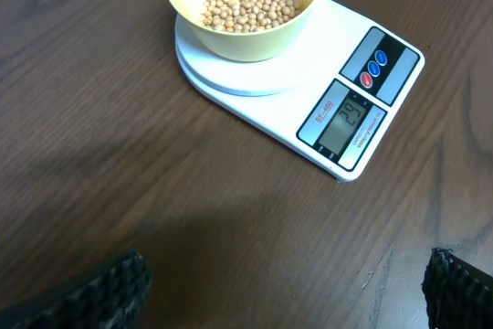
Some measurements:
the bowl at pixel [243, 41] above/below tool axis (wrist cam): Up: 5.8cm.
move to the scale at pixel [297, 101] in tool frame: Right: 0.7cm, up: 0.9cm, forward: 17.8cm.
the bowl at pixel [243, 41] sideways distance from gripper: Left: 3.2cm.
